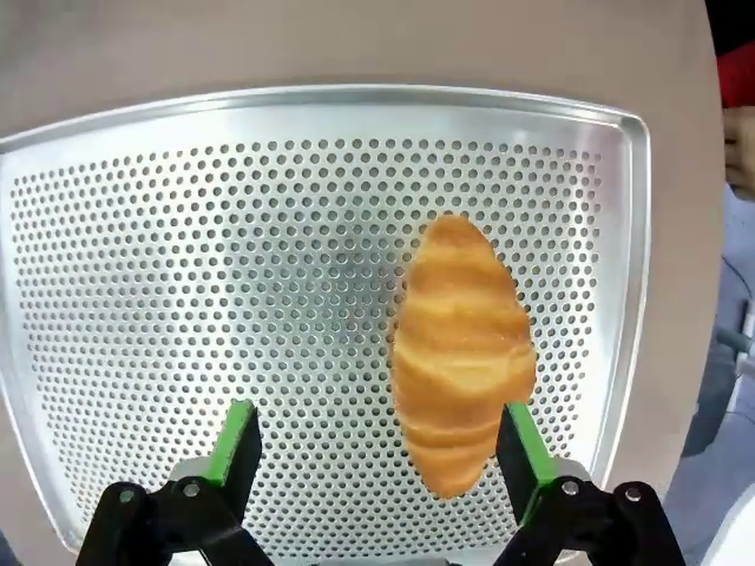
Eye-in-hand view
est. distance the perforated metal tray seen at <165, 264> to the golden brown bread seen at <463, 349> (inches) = 6.0
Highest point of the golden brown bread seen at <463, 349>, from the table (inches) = 2.0
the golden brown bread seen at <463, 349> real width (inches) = 2.5
